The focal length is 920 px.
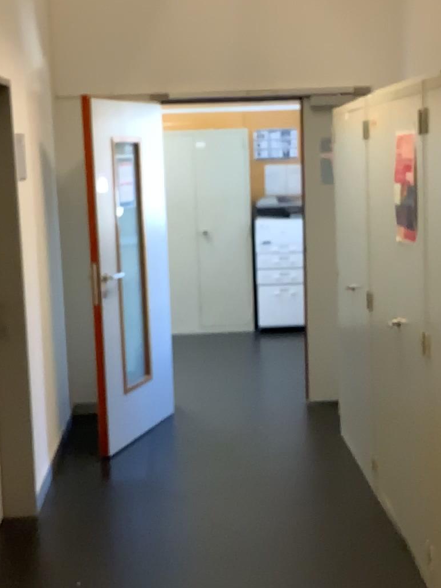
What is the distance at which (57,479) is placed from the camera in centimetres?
487

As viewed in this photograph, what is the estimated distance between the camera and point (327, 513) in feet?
14.0

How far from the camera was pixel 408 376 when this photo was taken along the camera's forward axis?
3.63 meters

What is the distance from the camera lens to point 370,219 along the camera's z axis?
418 cm

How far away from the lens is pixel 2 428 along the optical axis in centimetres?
420

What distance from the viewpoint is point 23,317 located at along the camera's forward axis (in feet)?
15.0

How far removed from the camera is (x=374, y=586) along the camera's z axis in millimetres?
3508

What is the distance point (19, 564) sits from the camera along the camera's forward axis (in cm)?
382
